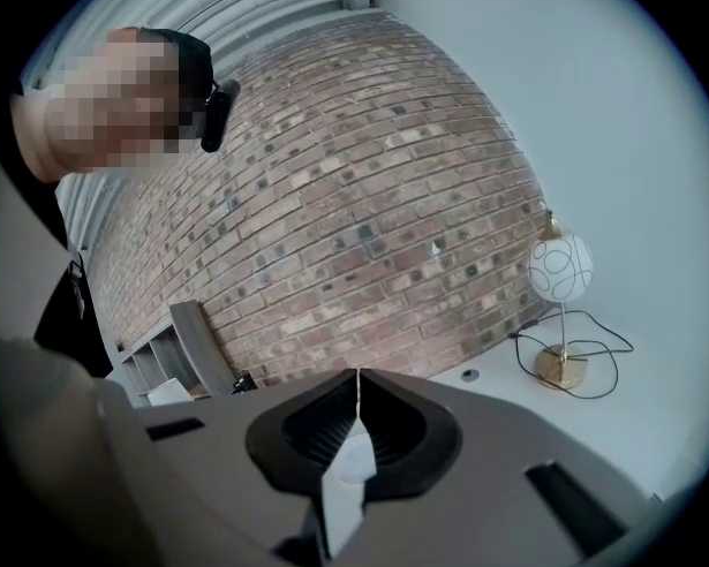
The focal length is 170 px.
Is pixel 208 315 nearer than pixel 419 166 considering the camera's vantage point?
No

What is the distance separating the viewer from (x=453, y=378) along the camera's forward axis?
0.468 meters

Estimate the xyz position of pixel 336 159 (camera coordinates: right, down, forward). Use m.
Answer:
(-0.057, -0.376, 0.467)

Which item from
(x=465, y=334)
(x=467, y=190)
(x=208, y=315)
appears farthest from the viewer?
(x=208, y=315)

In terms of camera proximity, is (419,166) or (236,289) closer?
(419,166)

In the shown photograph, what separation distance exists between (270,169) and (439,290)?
0.659 m

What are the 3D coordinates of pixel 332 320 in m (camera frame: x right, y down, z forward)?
(-0.067, 0.114, 0.525)

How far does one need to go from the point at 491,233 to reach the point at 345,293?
1.637 ft

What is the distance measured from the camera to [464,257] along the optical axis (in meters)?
0.474

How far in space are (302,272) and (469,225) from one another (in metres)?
0.528

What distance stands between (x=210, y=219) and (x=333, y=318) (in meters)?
0.577

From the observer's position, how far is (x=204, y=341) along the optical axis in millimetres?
510

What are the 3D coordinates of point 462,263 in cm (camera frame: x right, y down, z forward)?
(32.6, -6.1, 47.6)

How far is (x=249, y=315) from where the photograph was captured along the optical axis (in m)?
0.546

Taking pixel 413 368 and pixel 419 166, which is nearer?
pixel 419 166

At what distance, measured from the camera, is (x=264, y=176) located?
19.20 inches

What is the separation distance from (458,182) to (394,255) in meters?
0.309

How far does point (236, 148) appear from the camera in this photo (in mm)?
481

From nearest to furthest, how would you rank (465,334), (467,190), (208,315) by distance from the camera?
(467,190) < (465,334) < (208,315)

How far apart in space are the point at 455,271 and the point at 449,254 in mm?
57

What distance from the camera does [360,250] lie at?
19.47 inches

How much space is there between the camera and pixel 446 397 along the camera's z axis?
6.9 centimetres

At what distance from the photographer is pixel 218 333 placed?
566 millimetres
